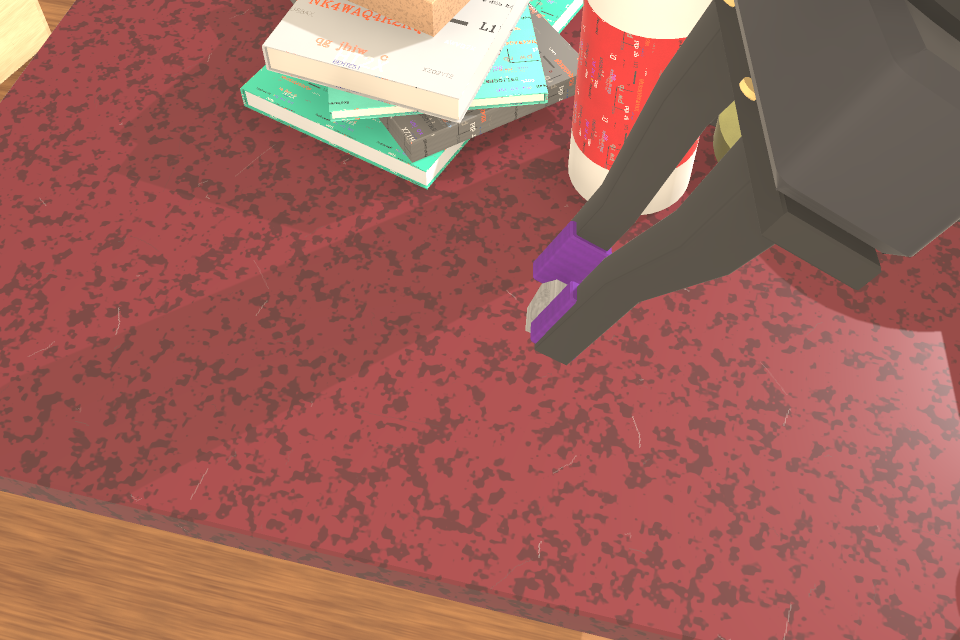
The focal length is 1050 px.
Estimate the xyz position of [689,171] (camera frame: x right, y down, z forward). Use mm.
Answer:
(146, -104, 729)

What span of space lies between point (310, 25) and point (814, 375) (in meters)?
0.419

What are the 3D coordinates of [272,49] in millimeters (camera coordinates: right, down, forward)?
(-145, -189, 732)

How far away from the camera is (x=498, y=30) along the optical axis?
0.738 m

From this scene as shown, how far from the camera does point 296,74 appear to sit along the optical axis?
0.743m

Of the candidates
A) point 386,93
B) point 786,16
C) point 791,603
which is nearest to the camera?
point 786,16

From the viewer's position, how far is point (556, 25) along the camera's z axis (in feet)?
2.739

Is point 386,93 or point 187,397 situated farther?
point 386,93

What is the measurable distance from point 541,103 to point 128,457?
366 millimetres

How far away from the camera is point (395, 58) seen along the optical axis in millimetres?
721

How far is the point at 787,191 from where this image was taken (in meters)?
0.164

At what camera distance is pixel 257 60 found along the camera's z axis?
0.827m

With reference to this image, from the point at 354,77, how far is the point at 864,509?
0.432m

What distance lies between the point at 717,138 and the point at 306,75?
0.298 metres

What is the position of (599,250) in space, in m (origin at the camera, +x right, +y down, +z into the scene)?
(0.028, -0.017, 0.249)

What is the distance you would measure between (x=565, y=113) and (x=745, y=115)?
616 mm

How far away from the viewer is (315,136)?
30.58 inches

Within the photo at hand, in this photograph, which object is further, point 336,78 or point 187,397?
point 336,78

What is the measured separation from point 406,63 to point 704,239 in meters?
0.556

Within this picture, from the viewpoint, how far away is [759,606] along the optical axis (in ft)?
1.870

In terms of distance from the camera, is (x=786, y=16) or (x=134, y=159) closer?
(x=786, y=16)

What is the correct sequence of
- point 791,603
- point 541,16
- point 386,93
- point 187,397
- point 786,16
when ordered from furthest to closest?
point 541,16, point 386,93, point 187,397, point 791,603, point 786,16

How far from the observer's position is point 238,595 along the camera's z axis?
1257 mm
